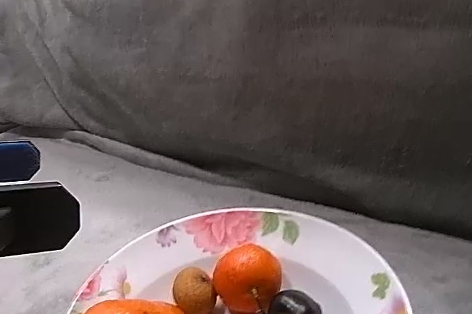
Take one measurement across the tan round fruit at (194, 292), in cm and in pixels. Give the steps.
Physical size ≈ 2.7 cm
Edge pixels: (177, 274), (212, 310)
Size in pixels = √((212 - 177)² + (310 - 274)²) = 50 px
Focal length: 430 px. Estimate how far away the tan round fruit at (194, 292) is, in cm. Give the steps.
Depth = focal length · physical size / size in pixels = 430 · 2.7 / 50 = 23.2 cm
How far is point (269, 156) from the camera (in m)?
0.309
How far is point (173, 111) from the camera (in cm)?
32.5
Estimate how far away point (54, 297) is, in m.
0.254
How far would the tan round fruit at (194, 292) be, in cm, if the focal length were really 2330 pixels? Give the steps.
Depth = focal length · physical size / size in pixels = 2330 · 2.7 / 50 = 125.8 cm
